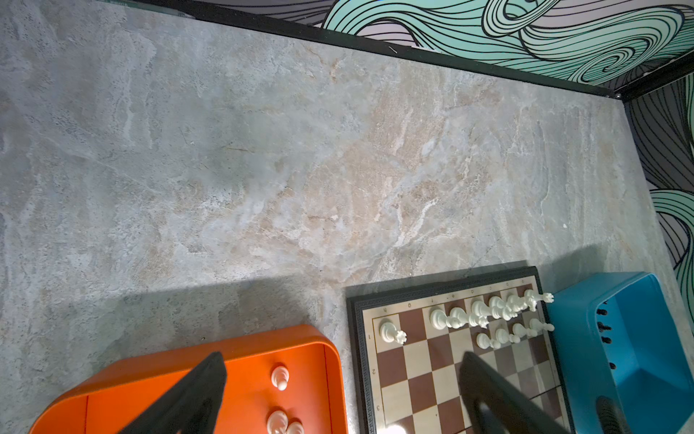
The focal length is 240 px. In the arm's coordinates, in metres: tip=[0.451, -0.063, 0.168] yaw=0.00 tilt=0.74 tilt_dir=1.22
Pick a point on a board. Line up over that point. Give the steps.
Board: pixel (408, 380)
Going straight down, the gripper lands at: (290, 314)
Error right in the image ≈ 0.122 m
Error up in the image ≈ -0.064 m
Image right, in the arm's axes = (cos(yaw), sin(yaw)) = (cos(0.00), sin(0.00)) = (1.000, 0.000)
Image up, in the arm's axes = (-sin(yaw), cos(yaw)) = (0.000, 1.000)
Move = error right * image right + error up * image up = 0.122 * (1.000, 0.000) + (-0.064) * (0.000, 1.000) = (0.122, -0.064) m
Target = tip + move = (0.451, -0.063) + (0.122, -0.064) = (0.573, -0.127) m
Distance to move = sqrt(0.122^2 + (-0.064)^2) = 0.138 m
Lined up already (within 0.02 m)? 0.138 >= 0.02, so no
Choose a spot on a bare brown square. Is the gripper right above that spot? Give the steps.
Bare brown square: pixel (391, 359)
Going straight down, the gripper lands at: (290, 314)
Error right in the image ≈ 0.103 m
Error up in the image ≈ -0.043 m
Image right, in the arm's axes = (cos(yaw), sin(yaw)) = (cos(0.00), sin(0.00)) = (1.000, 0.000)
Image up, in the arm's axes = (-sin(yaw), cos(yaw)) = (0.000, 1.000)
Move = error right * image right + error up * image up = 0.103 * (1.000, 0.000) + (-0.043) * (0.000, 1.000) = (0.103, -0.043) m
Target = tip + move = (0.451, -0.063) + (0.103, -0.043) = (0.554, -0.106) m
Distance to move = sqrt(0.103^2 + (-0.043)^2) = 0.112 m
Lined up (within 0.02 m)? 0.112 >= 0.02, so no
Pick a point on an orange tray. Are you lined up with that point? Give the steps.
Orange tray: pixel (105, 403)
Going straight down, the gripper lands at: (290, 314)
Error right in the image ≈ -0.137 m
Error up in the image ≈ -0.054 m
Image right, in the arm's axes = (cos(yaw), sin(yaw)) = (cos(0.00), sin(0.00)) = (1.000, 0.000)
Image up, in the arm's axes = (-sin(yaw), cos(yaw)) = (0.000, 1.000)
Move = error right * image right + error up * image up = -0.137 * (1.000, 0.000) + (-0.054) * (0.000, 1.000) = (-0.137, -0.054) m
Target = tip + move = (0.451, -0.063) + (-0.137, -0.054) = (0.314, -0.117) m
Distance to move = sqrt((-0.137)^2 + (-0.054)^2) = 0.147 m
Lined up (within 0.02 m)? 0.147 >= 0.02, so no
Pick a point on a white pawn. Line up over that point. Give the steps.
White pawn: pixel (389, 332)
Going straight down, the gripper lands at: (290, 314)
Error right in the image ≈ 0.095 m
Error up in the image ≈ -0.016 m
Image right, in the arm's axes = (cos(yaw), sin(yaw)) = (cos(0.00), sin(0.00)) = (1.000, 0.000)
Image up, in the arm's axes = (-sin(yaw), cos(yaw)) = (0.000, 1.000)
Move = error right * image right + error up * image up = 0.095 * (1.000, 0.000) + (-0.016) * (0.000, 1.000) = (0.095, -0.016) m
Target = tip + move = (0.451, -0.063) + (0.095, -0.016) = (0.546, -0.079) m
Distance to move = sqrt(0.095^2 + (-0.016)^2) = 0.096 m
Lined up already (within 0.02 m)? 0.096 >= 0.02, so no
